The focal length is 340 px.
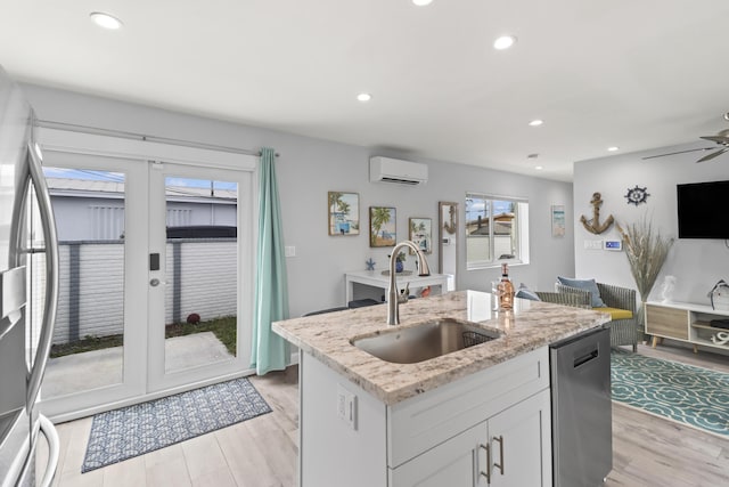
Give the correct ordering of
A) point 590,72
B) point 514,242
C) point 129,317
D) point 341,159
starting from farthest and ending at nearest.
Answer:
point 514,242, point 341,159, point 129,317, point 590,72

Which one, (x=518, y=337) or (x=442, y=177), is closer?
(x=518, y=337)

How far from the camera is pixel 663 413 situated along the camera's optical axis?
2547mm

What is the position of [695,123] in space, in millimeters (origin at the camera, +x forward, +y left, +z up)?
(3373, -3281, 1186)

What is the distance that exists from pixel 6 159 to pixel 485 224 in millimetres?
5702

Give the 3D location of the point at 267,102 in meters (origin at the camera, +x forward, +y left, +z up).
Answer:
(2.78, 0.79, 1.15)

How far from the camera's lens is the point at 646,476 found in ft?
6.24

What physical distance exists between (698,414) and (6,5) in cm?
490

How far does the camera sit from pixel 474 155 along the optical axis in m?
4.67

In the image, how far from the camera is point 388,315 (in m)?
1.58

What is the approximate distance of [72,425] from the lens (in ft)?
8.05

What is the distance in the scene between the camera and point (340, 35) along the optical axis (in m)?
1.89

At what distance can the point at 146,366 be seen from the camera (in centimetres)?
282

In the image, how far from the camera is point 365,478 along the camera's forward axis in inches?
41.3

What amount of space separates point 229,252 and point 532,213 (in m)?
5.29

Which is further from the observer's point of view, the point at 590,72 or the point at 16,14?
the point at 590,72

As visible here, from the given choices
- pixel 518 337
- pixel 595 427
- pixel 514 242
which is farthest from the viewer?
pixel 514 242

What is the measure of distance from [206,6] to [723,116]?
4.37 metres

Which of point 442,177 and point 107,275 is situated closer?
point 107,275

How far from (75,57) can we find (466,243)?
4.79 metres

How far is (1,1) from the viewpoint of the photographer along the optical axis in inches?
62.9

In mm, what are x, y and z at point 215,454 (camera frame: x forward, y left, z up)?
(2133, 932, -1321)

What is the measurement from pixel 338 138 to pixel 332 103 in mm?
975
